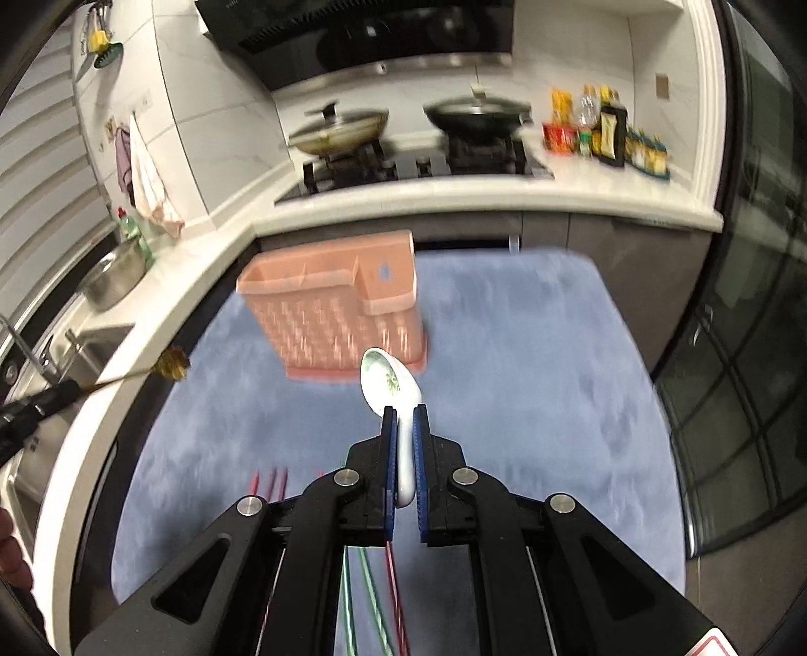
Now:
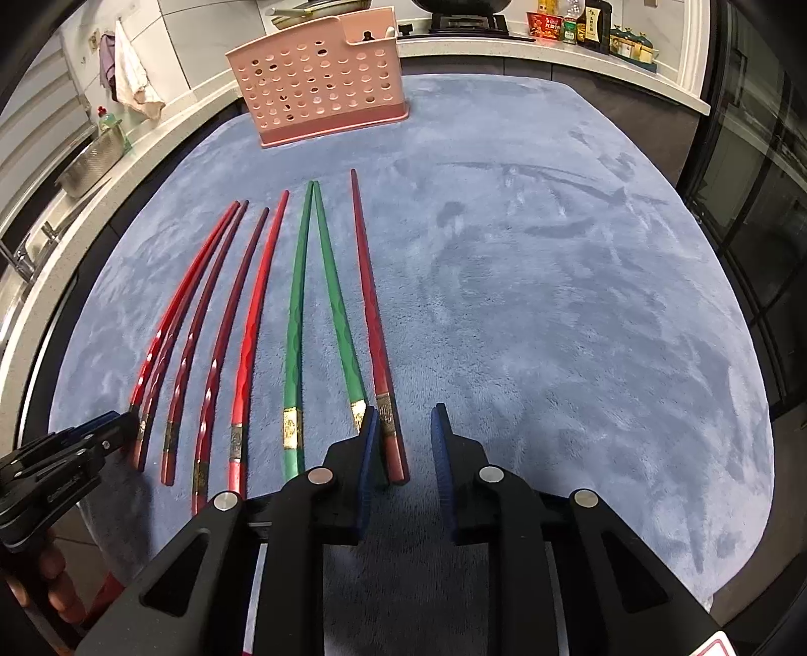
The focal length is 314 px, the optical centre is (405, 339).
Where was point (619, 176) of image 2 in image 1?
[613, 451]
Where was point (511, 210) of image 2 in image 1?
hidden
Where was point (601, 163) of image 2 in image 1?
[602, 433]
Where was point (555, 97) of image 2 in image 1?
[574, 299]
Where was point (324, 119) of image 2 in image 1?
[343, 367]
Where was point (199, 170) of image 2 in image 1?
[225, 370]
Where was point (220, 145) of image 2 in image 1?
[242, 332]
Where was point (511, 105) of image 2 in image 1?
[529, 333]
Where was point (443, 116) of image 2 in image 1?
[461, 368]
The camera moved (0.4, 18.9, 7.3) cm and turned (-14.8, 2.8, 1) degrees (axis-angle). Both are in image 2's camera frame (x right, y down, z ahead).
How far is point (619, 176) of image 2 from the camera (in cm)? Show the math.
In image 1: (613, 451)
Lens distortion: too large to triangulate
Estimated depth: about 20.9 cm
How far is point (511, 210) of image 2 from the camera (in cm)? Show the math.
In image 1: hidden, so can't triangulate
Estimated depth: about 19.2 cm
